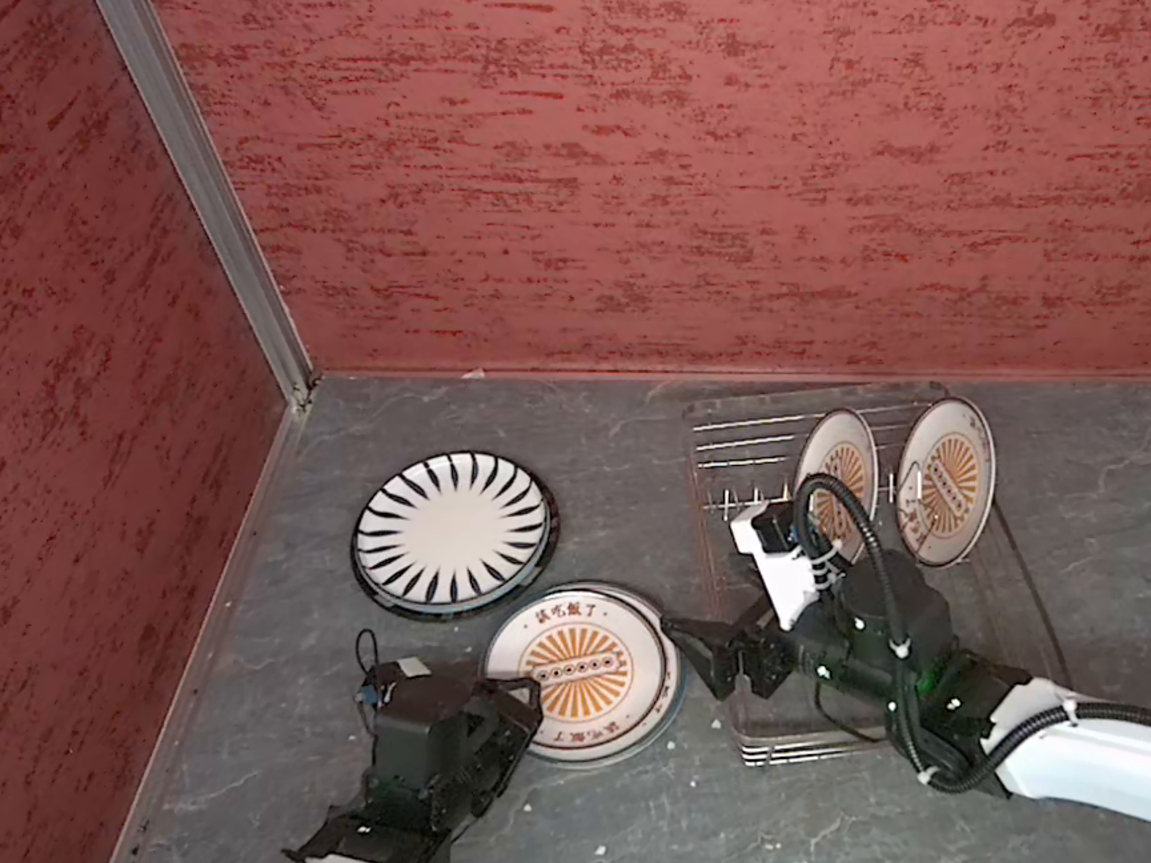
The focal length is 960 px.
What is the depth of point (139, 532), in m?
0.947
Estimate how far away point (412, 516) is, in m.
1.075
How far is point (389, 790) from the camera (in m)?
0.680
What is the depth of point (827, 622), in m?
0.729
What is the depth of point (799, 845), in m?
0.868
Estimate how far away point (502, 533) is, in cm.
105.6
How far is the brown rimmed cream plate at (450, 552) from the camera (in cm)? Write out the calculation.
Physical size: about 22.3 cm
Edge pixels: (347, 552), (554, 552)
Size in the image = 554 - 347 = 207 px
Depth = focal length * physical size / size in the image = 960 * 22.3 / 207 = 103.4 cm
